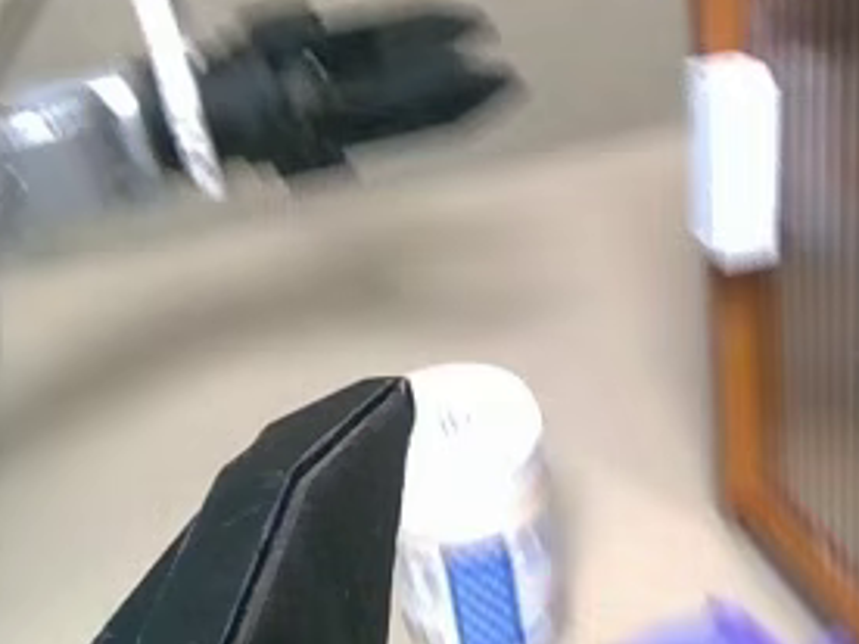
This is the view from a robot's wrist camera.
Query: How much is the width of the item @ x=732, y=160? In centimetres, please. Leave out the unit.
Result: 2.8
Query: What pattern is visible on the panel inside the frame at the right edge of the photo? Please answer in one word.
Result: Stripes
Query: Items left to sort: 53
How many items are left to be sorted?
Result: 53 items
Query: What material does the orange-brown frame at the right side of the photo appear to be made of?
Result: Wood
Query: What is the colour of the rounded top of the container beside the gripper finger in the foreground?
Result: White
